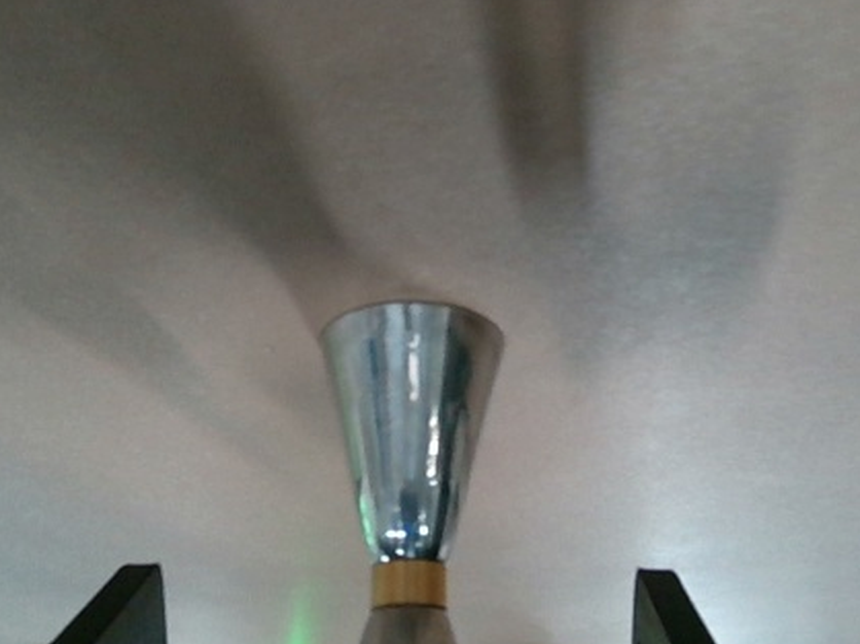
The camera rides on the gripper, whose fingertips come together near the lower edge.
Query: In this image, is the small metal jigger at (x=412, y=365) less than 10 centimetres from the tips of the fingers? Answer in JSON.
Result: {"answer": true}
